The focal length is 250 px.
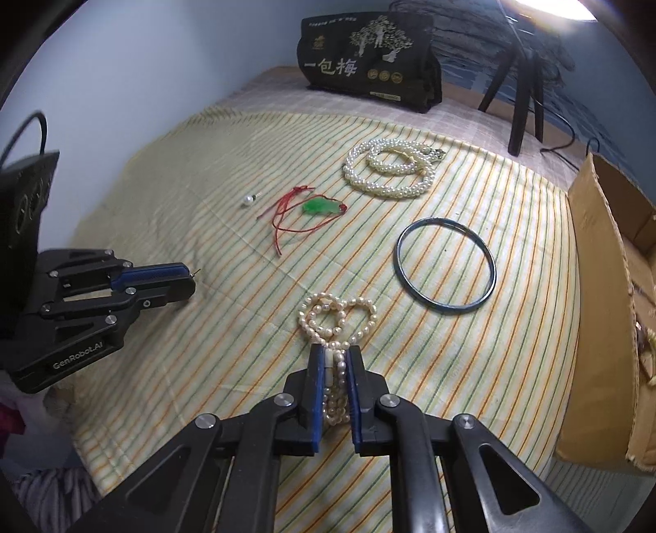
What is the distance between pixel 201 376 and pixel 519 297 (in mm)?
208

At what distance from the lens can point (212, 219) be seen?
0.199 meters

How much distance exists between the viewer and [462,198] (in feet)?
0.572

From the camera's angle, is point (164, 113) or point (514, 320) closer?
point (514, 320)

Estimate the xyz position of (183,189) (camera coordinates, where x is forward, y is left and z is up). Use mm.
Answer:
(231, 163, 107)

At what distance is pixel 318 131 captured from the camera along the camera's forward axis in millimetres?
247

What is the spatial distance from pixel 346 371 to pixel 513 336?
0.103m

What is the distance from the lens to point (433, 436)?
0.064 metres

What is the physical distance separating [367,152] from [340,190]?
6.5 cm

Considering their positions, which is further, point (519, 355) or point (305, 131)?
point (305, 131)

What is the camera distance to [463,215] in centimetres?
16.7

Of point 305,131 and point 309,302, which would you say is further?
point 305,131

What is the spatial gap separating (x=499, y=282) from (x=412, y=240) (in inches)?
2.56

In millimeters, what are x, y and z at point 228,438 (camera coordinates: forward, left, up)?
(62, 31, -46)

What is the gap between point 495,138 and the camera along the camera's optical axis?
0.224 metres

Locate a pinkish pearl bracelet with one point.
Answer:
(336, 314)

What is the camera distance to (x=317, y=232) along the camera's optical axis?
0.571 feet

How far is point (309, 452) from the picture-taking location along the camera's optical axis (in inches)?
2.54
